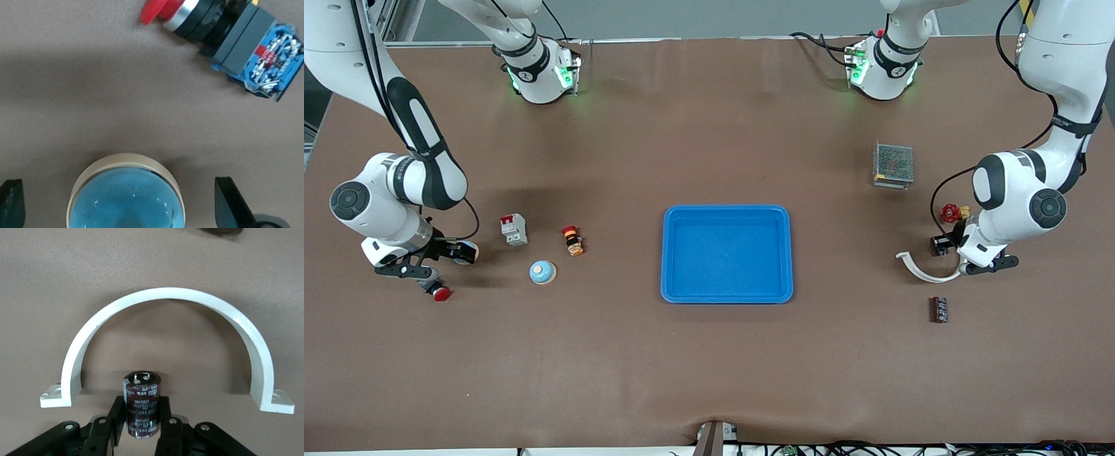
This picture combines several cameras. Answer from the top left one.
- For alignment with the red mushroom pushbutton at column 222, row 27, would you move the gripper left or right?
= right
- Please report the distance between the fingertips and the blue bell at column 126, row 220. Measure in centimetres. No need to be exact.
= 2
